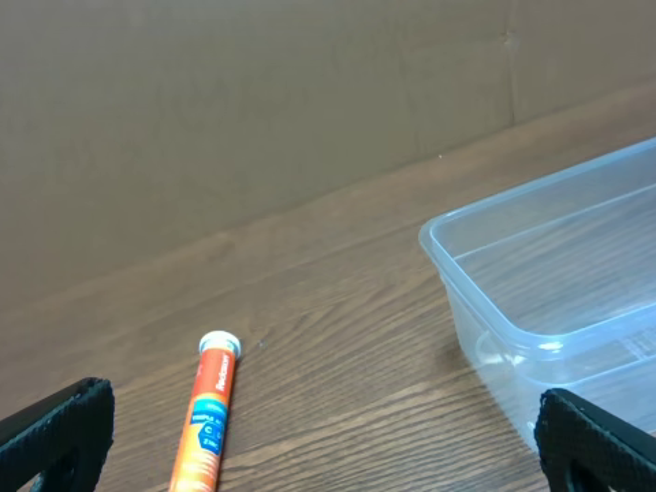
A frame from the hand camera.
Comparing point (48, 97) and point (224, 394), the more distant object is point (48, 97).
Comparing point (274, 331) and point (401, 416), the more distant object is point (274, 331).
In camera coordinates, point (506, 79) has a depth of 60.9 cm.
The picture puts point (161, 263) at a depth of 59.0 cm.
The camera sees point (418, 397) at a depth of 29.6 cm.
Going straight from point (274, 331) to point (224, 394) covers 8.9 cm.
